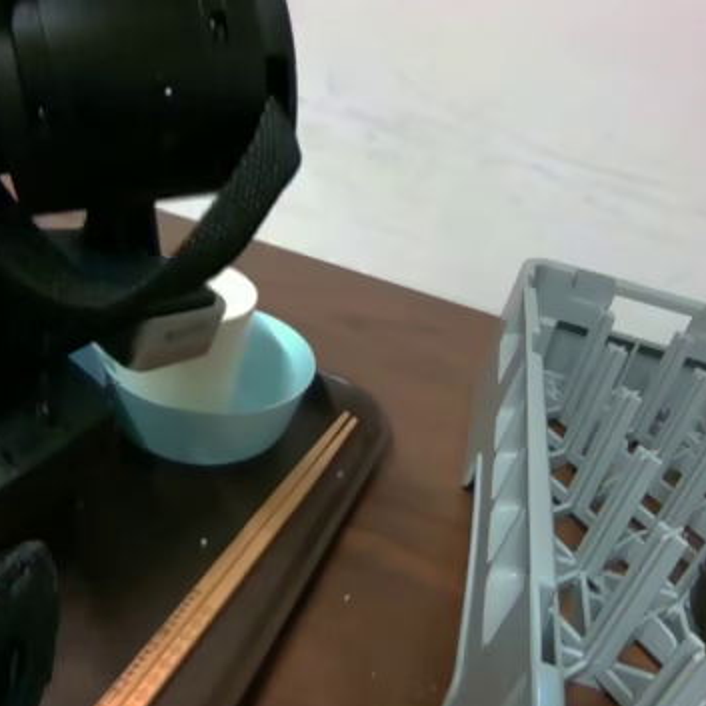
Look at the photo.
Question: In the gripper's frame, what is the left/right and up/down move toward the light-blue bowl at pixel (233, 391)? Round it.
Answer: Aligning the claw with the light-blue bowl at pixel (233, 391) in the gripper's frame takes 7 cm left and 9 cm down.

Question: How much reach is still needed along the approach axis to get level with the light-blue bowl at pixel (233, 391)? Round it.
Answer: 24 cm or so.

